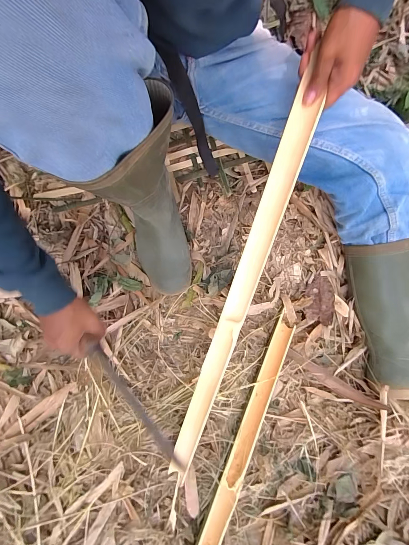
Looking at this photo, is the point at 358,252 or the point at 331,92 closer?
the point at 331,92

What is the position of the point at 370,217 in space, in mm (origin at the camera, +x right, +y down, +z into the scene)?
(287, -96, 470)

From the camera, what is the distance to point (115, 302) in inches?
22.16

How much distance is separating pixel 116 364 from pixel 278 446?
375 millimetres

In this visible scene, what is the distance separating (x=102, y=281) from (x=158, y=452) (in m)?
0.363

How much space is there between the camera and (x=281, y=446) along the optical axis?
1.850 feet

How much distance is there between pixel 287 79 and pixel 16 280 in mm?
492

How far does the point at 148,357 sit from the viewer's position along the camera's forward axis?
570 millimetres

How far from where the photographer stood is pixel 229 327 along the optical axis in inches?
17.17

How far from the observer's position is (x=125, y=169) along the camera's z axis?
0.269m

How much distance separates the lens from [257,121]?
43.0 cm

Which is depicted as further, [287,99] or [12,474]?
[12,474]

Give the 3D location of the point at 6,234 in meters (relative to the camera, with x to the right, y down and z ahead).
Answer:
(-0.249, -0.048, 0.343)

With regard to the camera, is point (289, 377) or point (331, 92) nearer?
point (331, 92)

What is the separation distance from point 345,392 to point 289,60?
1.987 ft

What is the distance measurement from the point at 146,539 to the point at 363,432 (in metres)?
0.483

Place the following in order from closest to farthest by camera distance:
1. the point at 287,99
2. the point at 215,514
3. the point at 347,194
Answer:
the point at 287,99 < the point at 347,194 < the point at 215,514

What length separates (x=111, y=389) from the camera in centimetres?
54.8

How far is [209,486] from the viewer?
1.800 ft

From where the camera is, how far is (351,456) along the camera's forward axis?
56.0cm

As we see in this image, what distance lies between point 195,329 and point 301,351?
0.230 metres

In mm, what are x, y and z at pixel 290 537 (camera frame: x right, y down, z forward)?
(164, 506, 520)

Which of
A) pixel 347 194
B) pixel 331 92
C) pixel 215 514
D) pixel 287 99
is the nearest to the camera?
pixel 331 92
